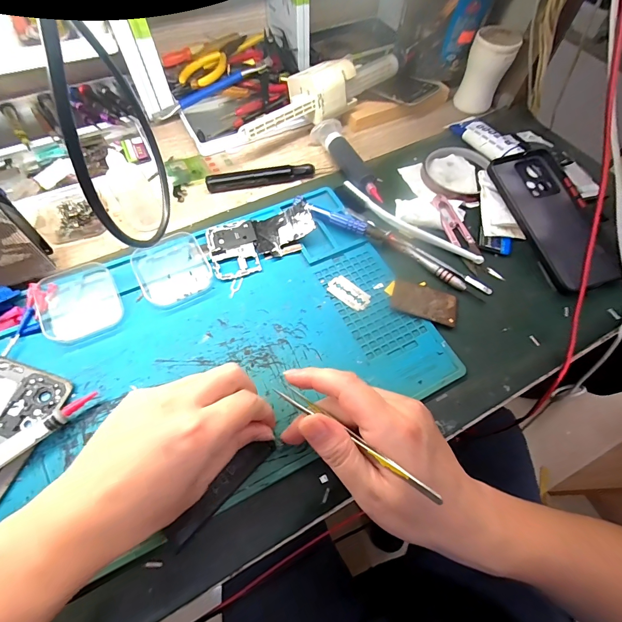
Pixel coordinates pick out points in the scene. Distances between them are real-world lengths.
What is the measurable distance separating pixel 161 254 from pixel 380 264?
218 millimetres

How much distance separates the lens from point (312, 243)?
0.355 meters

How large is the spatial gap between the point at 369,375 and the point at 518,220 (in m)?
0.236

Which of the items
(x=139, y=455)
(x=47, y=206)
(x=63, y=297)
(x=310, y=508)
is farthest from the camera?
(x=47, y=206)

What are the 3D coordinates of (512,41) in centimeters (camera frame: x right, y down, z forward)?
(24.3, -32.5, 41.6)

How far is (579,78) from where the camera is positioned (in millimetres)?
403

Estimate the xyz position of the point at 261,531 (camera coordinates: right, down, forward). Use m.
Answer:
(-0.034, 0.152, 0.237)

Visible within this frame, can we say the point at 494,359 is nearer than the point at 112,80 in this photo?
Yes

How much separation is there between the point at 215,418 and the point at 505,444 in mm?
493

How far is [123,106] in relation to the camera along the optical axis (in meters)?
0.439

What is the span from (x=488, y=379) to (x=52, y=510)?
0.306m

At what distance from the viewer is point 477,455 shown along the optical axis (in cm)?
52.1

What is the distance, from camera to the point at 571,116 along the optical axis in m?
0.441

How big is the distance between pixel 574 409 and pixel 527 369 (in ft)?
3.436

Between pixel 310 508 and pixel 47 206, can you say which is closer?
pixel 310 508

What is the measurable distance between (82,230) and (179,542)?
1.028 ft

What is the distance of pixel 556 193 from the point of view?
38.2 cm

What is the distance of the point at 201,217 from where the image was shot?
0.377 meters

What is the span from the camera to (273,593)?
388mm

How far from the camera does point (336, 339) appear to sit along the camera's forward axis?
306 mm

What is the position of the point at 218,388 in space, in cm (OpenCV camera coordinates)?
(-6.0, 5.0, 22.3)

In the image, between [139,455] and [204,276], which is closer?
[139,455]

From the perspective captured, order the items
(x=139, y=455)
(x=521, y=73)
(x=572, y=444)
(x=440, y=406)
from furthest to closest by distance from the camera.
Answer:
1. (x=572, y=444)
2. (x=521, y=73)
3. (x=440, y=406)
4. (x=139, y=455)
